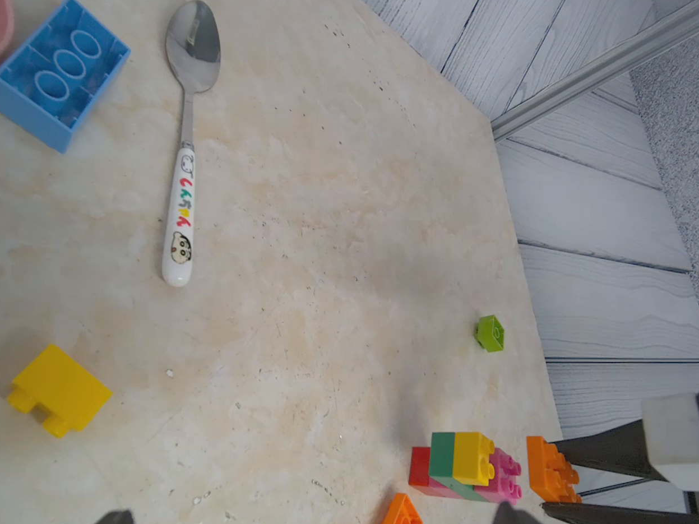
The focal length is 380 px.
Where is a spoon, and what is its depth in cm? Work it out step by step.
Location: (193, 49)
Endpoints: (189, 279), (193, 0)
Span in pixels = √((193 − 189)² + (279 − 0)²) = 279 px
Actual span ≈ 17.3 cm
Distance from the camera = focal length × actual span ÷ span in pixels = 380 × 17.3 ÷ 279 = 23.6 cm
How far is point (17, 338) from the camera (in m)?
0.160
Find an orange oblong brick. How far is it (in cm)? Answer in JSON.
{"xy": [552, 474], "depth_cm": 22.6}
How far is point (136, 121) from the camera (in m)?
0.220
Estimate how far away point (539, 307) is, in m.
0.701
